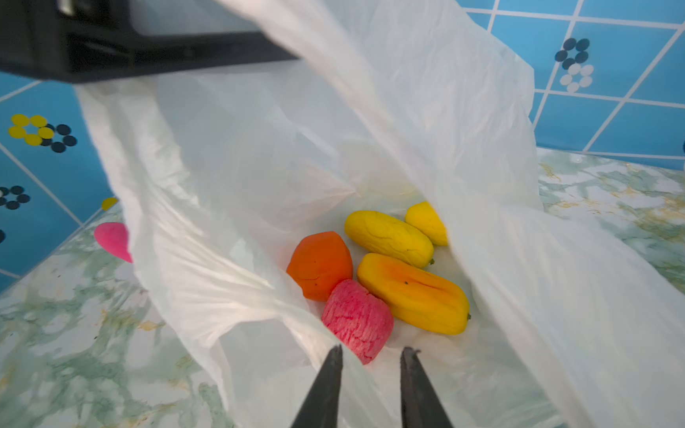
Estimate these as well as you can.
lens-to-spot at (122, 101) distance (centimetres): 9.5
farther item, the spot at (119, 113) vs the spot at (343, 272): spot at (343, 272)
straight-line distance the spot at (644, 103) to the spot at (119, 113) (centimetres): 54.4
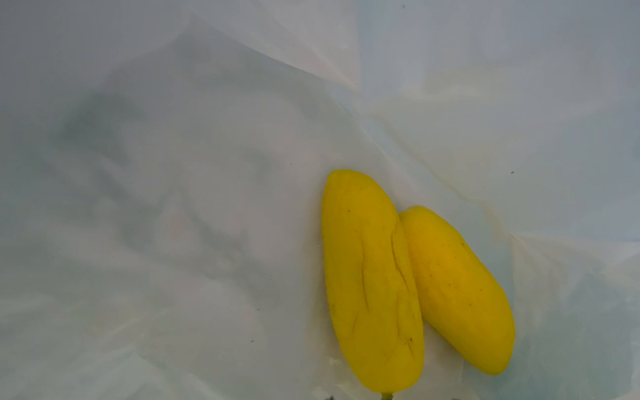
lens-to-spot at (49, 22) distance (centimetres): 19.3
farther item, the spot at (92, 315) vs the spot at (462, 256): spot at (462, 256)
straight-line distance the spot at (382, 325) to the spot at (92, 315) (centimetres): 12.9
